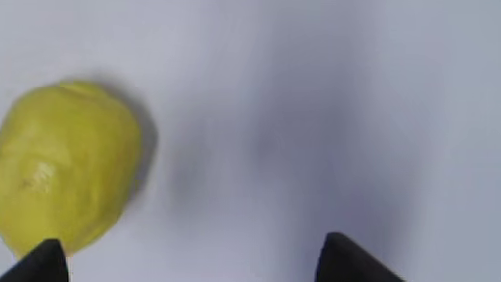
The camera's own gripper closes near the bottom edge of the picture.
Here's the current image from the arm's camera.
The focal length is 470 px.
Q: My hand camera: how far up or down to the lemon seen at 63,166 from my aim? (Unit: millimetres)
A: 4 millimeters up relative to the gripper axis.
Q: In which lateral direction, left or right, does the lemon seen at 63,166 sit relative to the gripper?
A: The answer is left.
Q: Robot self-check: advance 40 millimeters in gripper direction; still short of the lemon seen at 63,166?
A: yes
